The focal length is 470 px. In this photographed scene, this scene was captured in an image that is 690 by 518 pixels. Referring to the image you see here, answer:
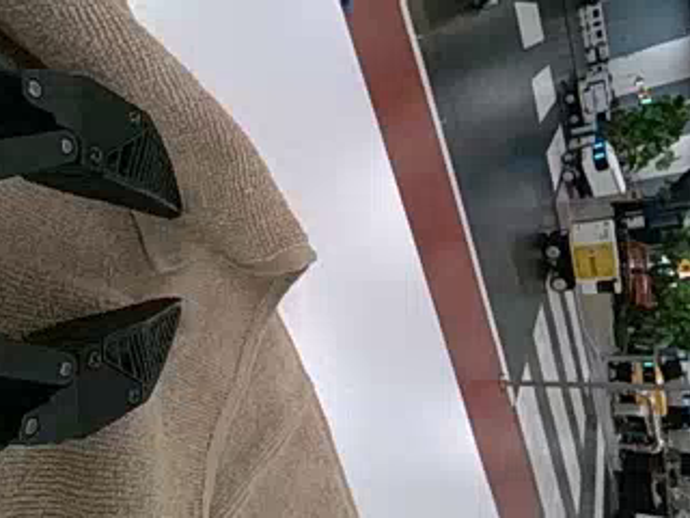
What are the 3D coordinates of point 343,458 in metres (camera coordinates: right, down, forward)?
(-0.001, 0.137, 0.319)

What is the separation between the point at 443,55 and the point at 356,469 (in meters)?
3.34

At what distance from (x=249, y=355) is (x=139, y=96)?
0.14m

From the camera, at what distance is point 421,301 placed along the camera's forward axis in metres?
0.44

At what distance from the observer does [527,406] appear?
3793 mm

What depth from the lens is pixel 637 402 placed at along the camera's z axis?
23.135 feet

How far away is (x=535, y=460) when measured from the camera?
3830 millimetres

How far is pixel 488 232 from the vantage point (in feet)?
11.69

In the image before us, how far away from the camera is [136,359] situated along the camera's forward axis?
0.16 meters

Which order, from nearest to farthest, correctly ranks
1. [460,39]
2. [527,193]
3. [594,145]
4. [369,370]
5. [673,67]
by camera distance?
[369,370] → [460,39] → [527,193] → [594,145] → [673,67]

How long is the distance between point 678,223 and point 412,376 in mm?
14029

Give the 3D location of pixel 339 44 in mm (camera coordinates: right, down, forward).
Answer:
(-4, -172, 372)

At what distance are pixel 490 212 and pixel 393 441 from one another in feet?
11.61

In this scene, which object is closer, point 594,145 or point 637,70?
point 594,145

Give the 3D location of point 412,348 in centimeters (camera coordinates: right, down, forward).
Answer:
(6.0, 8.0, 41.7)

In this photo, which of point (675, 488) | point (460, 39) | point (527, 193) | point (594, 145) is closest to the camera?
point (460, 39)

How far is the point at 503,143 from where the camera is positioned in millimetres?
4314

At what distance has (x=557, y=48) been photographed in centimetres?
824.9

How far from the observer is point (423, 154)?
2.69m

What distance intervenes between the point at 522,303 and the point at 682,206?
9.805ft

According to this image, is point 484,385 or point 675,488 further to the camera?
point 675,488

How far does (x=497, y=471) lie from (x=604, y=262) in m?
2.73

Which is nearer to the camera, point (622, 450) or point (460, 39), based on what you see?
point (460, 39)
